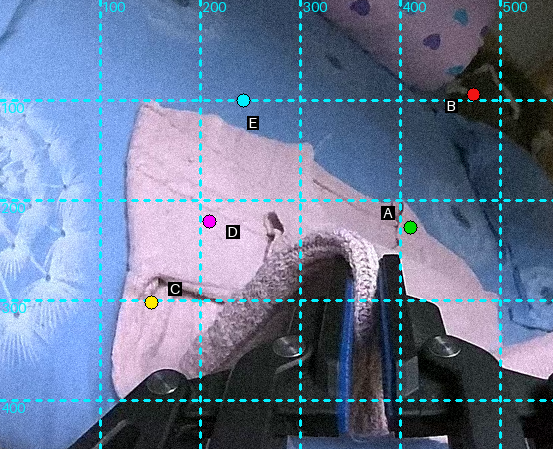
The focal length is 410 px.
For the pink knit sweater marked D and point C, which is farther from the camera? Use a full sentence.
Of the pink knit sweater marked D and point C, the more remote from the camera is the pink knit sweater marked D.
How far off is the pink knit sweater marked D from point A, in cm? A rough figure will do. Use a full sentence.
The segment joining point A and the pink knit sweater marked D has a length of 30 cm.
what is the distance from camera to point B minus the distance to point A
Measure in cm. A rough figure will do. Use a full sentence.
Taking point A as the reference, point B is farther away by 66 cm.
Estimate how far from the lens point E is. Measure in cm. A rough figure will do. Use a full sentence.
The distance from the camera to point E is 45 cm.
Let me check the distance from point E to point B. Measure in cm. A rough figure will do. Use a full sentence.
Point B lies at a distance from point E of about 103 cm.
